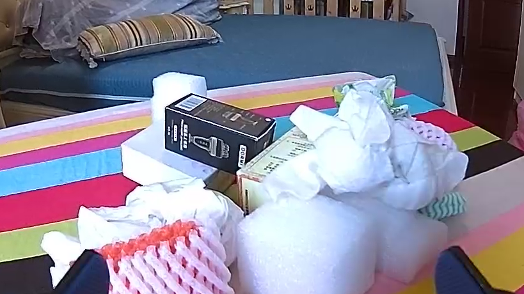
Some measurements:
Is the left half of the image free of the foam roll?
A: no
B: yes
A: no

Suppose a calibration error shifted a marker from the white foam block near 308,257 to the foam roll. In which direction is the shift, right or left?
A: left
B: right
A: left

If the camera were focused on the foam roll, would switching to the white foam block near 308,257 mean focusing farther away?
A: yes
B: no
B: no

If a lamp at the camera lit two equally pale objects, which would get more light, the white foam block near 308,257 or the foam roll?
A: the foam roll
B: the white foam block
B: the white foam block

If a waterline drawn on the image rose steadily from its bottom edge, which of the white foam block near 308,257 or the foam roll would it reach last?
A: the white foam block
B: the foam roll
B: the foam roll

